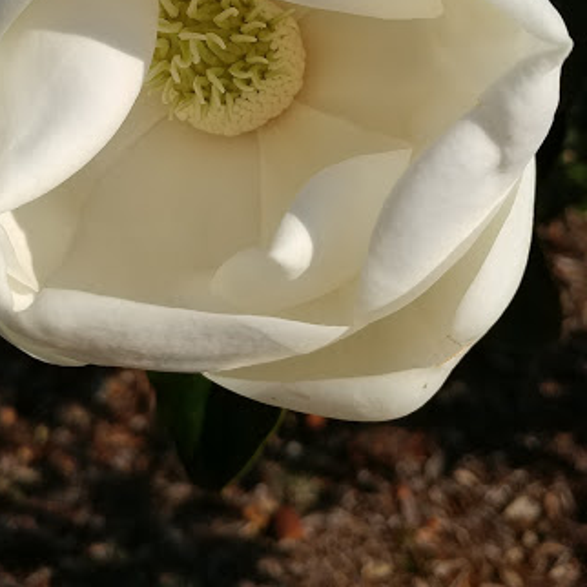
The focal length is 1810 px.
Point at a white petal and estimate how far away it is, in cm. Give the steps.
Location: (152, 259)
Endpoints: (53, 358), (254, 139)
Size in pixels = √((254 - 53)² + (358 - 139)²) = 297 px
Physical size ≈ 5.0 cm
Distance from the camera = focal length · physical size / size in pixels = 1810 · 5.0 / 297 = 30.5 cm
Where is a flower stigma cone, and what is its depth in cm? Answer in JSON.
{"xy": [225, 55], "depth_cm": 31.9}
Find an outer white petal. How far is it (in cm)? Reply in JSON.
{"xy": [469, 139], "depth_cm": 26.1}
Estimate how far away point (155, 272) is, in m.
0.306
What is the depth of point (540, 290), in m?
0.379
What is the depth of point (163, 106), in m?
0.324
